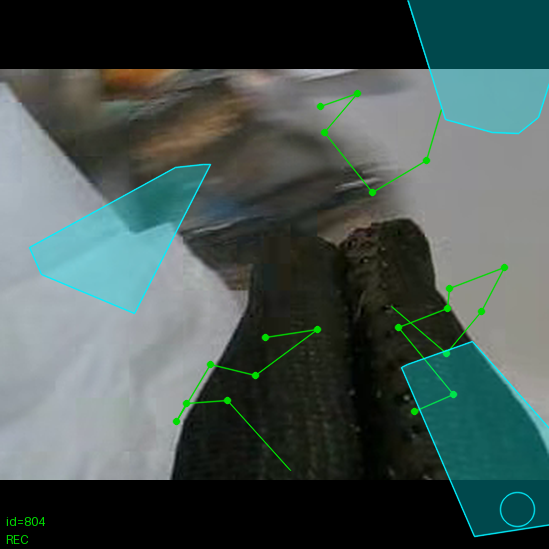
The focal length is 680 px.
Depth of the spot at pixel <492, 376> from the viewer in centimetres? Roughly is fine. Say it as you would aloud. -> seven centimetres
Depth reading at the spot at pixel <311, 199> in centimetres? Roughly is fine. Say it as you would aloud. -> fourteen centimetres
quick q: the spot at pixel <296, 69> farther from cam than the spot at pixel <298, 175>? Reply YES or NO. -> YES
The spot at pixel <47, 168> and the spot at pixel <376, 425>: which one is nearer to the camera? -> the spot at pixel <376, 425>
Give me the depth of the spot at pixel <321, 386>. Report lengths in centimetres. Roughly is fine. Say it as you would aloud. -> six centimetres
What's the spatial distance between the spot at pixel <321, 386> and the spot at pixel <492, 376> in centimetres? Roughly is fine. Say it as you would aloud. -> two centimetres
